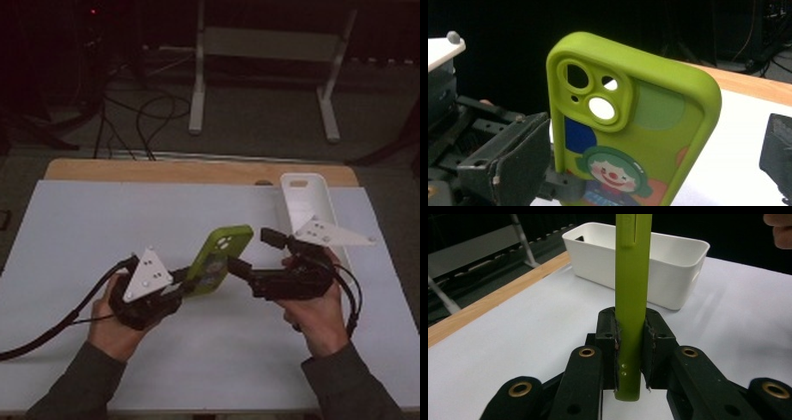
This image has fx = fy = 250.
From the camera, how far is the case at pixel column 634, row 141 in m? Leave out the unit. 0.126
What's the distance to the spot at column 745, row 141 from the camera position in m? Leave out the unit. 0.353
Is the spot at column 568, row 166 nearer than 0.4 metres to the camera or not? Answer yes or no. yes
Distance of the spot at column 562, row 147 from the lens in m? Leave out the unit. 0.154
